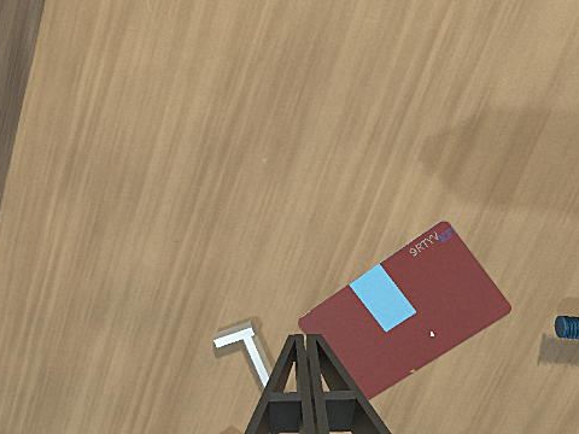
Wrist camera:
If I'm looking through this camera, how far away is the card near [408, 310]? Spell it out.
twenty-three centimetres

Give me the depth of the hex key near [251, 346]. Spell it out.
twenty-three centimetres

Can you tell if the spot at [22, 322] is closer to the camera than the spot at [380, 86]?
no

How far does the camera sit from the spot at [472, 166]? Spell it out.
twenty-one centimetres

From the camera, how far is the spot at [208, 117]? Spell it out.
twenty-two centimetres

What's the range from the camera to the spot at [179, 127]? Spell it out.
twenty-two centimetres

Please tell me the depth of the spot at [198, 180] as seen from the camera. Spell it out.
twenty-three centimetres

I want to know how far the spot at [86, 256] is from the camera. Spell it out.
twenty-four centimetres

